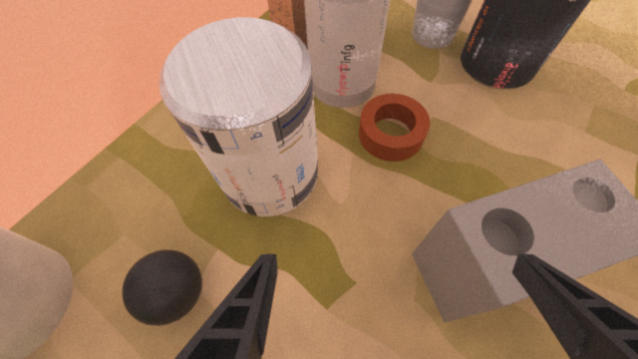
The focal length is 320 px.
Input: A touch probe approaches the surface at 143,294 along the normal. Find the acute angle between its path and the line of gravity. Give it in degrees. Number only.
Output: 22
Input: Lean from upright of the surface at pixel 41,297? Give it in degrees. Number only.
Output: 2
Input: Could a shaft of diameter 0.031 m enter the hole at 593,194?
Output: no
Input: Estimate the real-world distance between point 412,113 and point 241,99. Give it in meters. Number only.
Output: 0.155
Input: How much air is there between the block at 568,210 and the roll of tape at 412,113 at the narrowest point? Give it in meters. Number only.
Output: 0.069
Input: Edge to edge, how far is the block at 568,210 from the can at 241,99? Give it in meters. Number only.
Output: 0.081
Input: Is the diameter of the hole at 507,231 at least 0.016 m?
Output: yes
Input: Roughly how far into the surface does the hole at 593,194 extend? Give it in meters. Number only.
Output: 0.005
